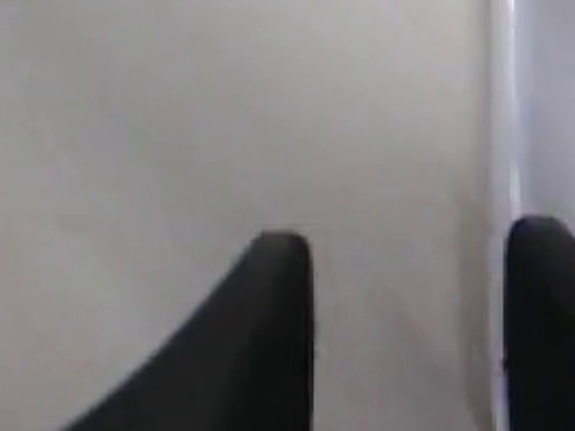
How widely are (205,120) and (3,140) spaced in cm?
4.0

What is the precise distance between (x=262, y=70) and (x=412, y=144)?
32mm

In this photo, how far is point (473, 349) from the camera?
20.0 centimetres

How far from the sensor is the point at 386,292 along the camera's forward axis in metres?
0.20

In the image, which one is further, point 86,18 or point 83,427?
point 86,18

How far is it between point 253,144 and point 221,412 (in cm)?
12.6

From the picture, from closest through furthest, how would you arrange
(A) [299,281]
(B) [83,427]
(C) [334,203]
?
(B) [83,427]
(A) [299,281]
(C) [334,203]

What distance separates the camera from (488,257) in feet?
0.65

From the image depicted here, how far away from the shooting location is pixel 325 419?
205 mm

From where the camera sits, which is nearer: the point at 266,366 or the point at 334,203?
the point at 266,366

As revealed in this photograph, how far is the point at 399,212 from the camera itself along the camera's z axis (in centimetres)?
20.1

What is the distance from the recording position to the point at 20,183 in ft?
0.69

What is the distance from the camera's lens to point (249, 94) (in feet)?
0.67

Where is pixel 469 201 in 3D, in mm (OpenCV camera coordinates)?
(34, -2, 198)

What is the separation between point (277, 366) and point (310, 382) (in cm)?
2.3

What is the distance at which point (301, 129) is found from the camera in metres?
0.20

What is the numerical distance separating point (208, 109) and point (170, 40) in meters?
0.01

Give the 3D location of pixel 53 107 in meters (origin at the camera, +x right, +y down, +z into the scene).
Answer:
(-0.045, -0.021, 0.210)

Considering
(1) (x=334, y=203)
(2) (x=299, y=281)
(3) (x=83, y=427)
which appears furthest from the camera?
(1) (x=334, y=203)

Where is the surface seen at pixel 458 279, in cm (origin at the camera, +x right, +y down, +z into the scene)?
(3.1, 1.2, 20.0)

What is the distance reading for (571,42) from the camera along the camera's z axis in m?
0.19

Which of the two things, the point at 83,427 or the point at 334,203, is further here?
the point at 334,203

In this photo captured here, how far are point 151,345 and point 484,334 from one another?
0.06 metres
